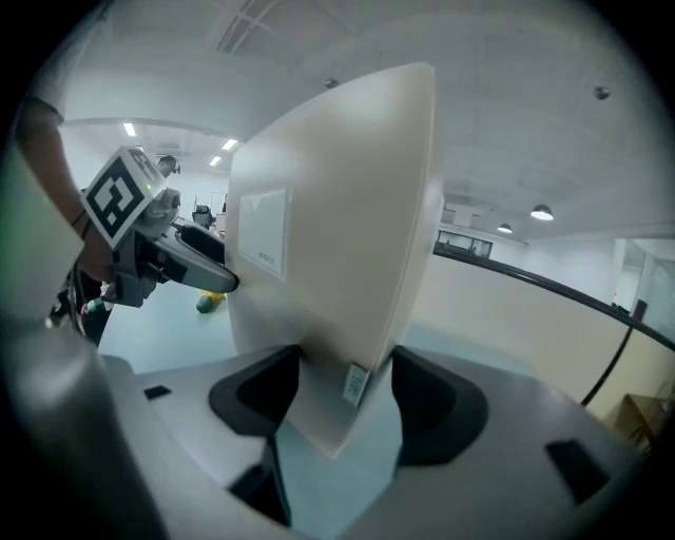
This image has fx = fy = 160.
Depth to the surface at 458,177, please.
Options: 144.9 in | 17.0 in | 34.8 in | 71.0 in
144.9 in
Determine whether the box near 326,265 is positioned farther from the camera than the surface at 448,132.
Options: Yes | No
No
Distance of the box near 326,265 relative to the surface at 354,299?
1.0 in.
Is the separation between the surface at 354,299 and the camera under 2 in?
Options: No | Yes
No
Which object has the greater depth, the surface at 465,207 or the surface at 288,276?
Options: the surface at 465,207 | the surface at 288,276
the surface at 465,207
